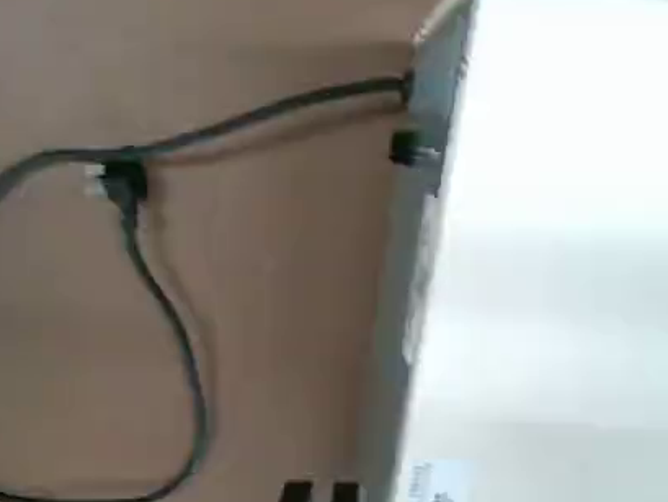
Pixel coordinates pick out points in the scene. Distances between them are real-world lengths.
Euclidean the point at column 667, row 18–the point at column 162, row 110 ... 0.29 m
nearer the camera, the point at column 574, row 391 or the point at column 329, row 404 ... The point at column 574, row 391
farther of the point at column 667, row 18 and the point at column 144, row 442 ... The point at column 144, row 442
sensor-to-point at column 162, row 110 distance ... 0.40 m
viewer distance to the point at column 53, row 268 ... 0.42 m
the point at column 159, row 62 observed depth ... 0.40 m
